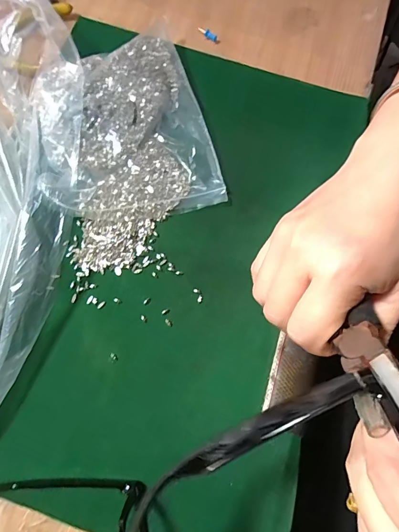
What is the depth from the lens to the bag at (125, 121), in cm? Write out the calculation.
Edge pixels: (39, 184), (225, 184)
True span across the line of sight ≈ 16.5 cm
Apparent span = 225 - 39 = 186 px
Focal length ≈ 360 px
Depth = focal length · true span / apparent span = 360 · 16.5 / 186 = 31.9 cm
